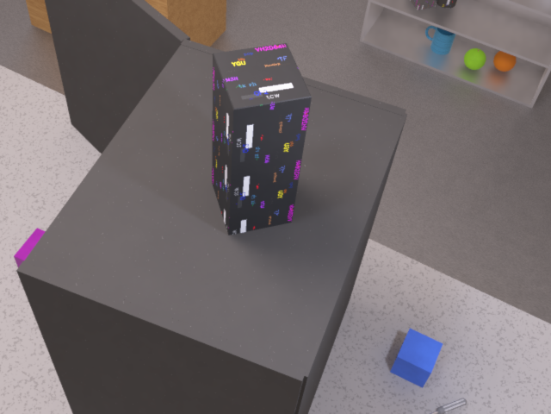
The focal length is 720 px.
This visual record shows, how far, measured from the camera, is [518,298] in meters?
2.091

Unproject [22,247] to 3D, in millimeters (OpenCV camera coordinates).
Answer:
(-431, 70, 1236)

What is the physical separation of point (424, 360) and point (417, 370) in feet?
0.065

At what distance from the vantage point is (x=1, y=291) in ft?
4.033

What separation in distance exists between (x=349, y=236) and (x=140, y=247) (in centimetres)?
22.1

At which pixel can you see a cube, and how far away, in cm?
(416, 358), 114.8 cm

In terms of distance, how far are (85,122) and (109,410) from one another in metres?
0.635

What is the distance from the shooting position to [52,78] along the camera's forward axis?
2489 mm

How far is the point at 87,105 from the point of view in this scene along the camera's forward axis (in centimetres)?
134.0

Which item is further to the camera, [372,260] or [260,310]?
[372,260]

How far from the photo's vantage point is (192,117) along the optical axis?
86.7 cm

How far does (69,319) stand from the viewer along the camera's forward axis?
0.768 m

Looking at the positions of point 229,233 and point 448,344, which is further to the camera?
point 448,344

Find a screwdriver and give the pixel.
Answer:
(450, 406)

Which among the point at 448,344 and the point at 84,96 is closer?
the point at 448,344

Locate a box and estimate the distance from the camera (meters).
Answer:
(257, 135), 0.654 meters

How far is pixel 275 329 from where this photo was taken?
2.312 ft

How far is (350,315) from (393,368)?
0.123 m

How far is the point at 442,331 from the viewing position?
1.246 meters

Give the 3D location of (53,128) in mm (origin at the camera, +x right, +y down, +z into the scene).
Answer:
(-447, -159, 1461)
